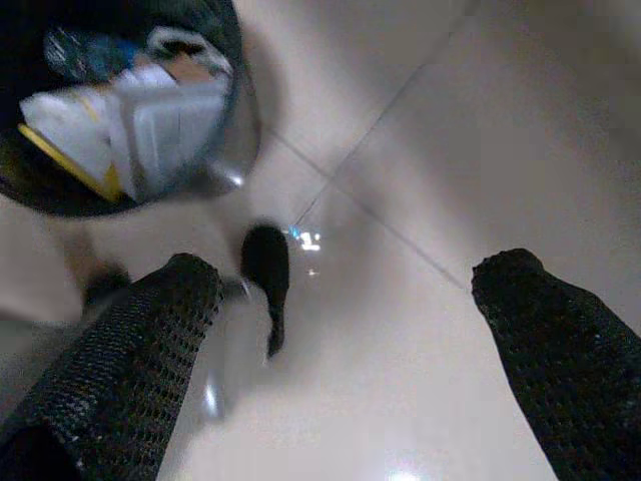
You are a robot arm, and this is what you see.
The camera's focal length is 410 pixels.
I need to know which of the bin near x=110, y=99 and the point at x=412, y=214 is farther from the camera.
The point at x=412, y=214 lies farther out.
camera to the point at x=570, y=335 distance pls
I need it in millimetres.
It's about 69 millimetres away.
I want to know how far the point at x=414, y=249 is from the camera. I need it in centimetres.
Around 56.2 centimetres.
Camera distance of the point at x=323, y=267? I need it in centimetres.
It's roughly 57.3 centimetres from the lens.
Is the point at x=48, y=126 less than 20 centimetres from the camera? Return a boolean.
false
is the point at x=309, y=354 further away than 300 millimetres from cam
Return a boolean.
true
